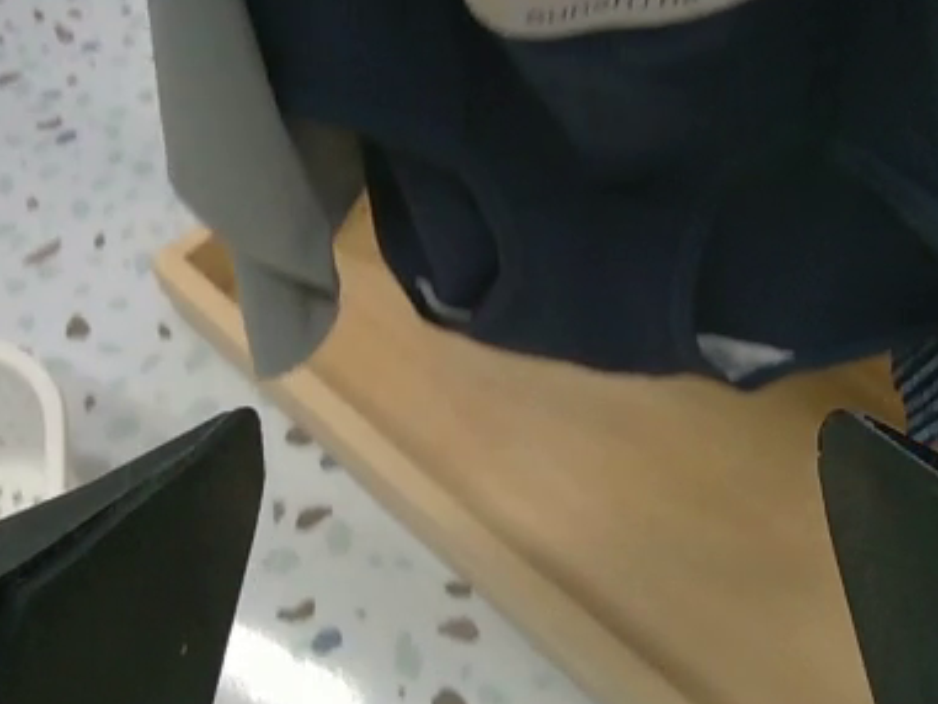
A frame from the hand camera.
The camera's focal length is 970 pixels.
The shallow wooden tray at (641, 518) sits 50.0 centimeters from the camera.
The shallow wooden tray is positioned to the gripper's right.
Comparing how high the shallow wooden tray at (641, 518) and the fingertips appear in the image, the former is lower.
